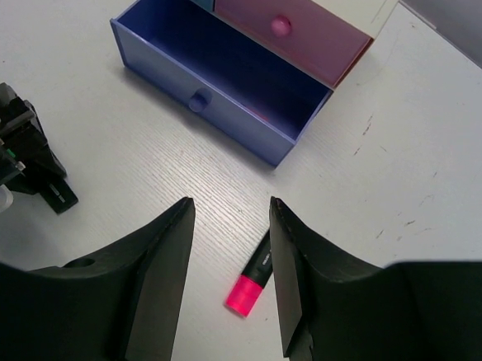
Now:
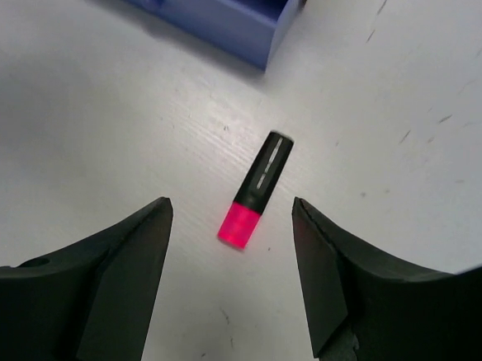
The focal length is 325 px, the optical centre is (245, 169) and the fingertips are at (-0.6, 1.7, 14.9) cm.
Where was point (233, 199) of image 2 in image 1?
[241, 272]
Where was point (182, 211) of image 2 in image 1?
[198, 276]
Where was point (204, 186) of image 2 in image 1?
[217, 258]
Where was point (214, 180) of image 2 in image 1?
[226, 254]
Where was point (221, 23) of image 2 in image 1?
[250, 131]
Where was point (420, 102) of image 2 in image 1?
[392, 207]
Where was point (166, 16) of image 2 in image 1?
[205, 117]
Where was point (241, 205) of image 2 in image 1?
[247, 278]
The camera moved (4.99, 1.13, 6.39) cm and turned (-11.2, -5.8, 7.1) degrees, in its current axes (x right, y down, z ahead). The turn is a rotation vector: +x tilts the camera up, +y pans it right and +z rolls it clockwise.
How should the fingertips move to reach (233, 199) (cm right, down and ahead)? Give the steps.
Same point in image 1: (241, 272)
Lens distortion: small
Corrected for the turn = (241, 272) rotated by (11.2, 5.8, -7.1) degrees = (282, 204)
Parallax in x = 282 - 233 = 49 px
Pixels from centre = 282 - 245 = 37 px
Depth = (focal length · move right - pixels from centre · move ahead) / parallax = (325 · 4.99 - 37 · 6.39) / 49 = (1621.75 - 236.43) / 49 = 1385.32 / 49 = 28.3 cm
Right of the camera = (x - centre x) · depth / focal length = (233 - 245) · 28.3 / 325 = -1.0 cm
Down from the camera = (y - centre y) · depth / focal length = (199 - 169) · 28.3 / 325 = 2.6 cm
Offset = (right, down, depth) - fingertips = (-1.0, 2.6, 28.3) - (-0.6, 1.7, 14.9) = (-0.4, 0.9, 13.4) cm
If I closed now, would that point be between the fingertips? no
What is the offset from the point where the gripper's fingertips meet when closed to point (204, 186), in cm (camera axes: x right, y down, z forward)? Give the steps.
Same point in image 1: (217, 258)
Lens distortion: small
Corrected for the turn = (217, 258) rotated by (11.2, 5.8, -7.1) degrees = (257, 193)
Parallax in x = 257 - 204 = 53 px
Pixels from centre = 257 - 245 = 12 px
Depth = (focal length · move right - pixels from centre · move ahead) / parallax = (325 · 4.99 - 12 · 6.39) / 53 = (1621.75 - 76.68) / 53 = 1545.07 / 53 = 29.2 cm
Right of the camera = (x - centre x) · depth / focal length = (204 - 245) · 29.2 / 325 = -3.7 cm
Down from the camera = (y - centre y) · depth / focal length = (186 - 169) · 29.2 / 325 = 1.5 cm
Offset = (right, down, depth) - fingertips = (-3.7, 1.5, 29.2) - (-0.6, 1.7, 14.9) = (-3.1, -0.2, 14.3) cm
If I closed now, would that point be between the fingertips? no
